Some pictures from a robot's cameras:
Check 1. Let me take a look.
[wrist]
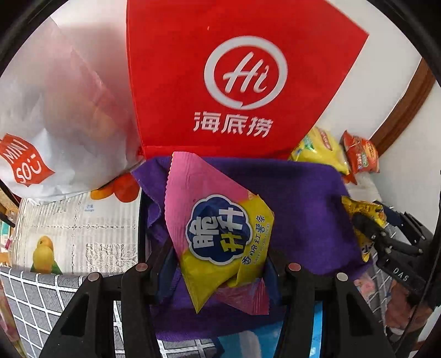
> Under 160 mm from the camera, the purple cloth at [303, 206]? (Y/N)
N.
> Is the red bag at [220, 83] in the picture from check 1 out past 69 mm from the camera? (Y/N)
Y.
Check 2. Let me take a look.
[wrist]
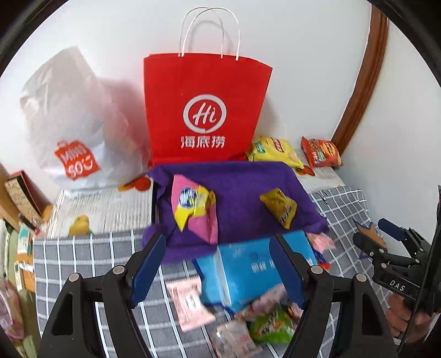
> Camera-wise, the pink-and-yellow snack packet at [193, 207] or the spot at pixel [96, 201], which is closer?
pink-and-yellow snack packet at [193, 207]
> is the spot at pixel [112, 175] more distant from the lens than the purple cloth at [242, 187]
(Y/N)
N.
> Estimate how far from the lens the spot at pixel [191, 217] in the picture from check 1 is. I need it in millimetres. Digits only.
89
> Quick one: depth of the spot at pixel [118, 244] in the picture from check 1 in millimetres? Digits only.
176
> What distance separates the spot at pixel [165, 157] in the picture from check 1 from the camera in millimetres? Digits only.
210
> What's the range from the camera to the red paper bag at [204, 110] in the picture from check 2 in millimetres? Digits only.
298
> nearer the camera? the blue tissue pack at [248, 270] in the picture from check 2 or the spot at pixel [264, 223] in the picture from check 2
blue tissue pack at [248, 270] in the picture from check 2
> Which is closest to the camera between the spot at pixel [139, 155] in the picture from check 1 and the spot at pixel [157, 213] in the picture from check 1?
spot at pixel [157, 213] in the picture from check 1
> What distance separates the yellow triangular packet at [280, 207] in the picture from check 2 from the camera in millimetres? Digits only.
319
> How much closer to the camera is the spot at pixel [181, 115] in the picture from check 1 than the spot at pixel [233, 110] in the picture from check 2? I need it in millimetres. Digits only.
138
